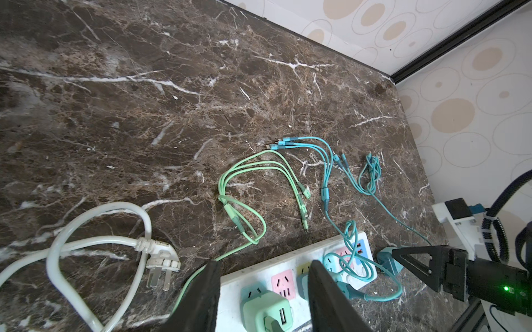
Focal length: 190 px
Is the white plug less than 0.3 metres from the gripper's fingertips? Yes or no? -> Yes
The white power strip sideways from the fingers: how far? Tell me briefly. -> Best guess: 0.026 metres to the left.
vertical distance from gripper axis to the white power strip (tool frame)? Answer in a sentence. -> Go 0.127 metres down.
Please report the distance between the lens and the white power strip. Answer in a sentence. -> The white power strip sits about 0.220 metres away.
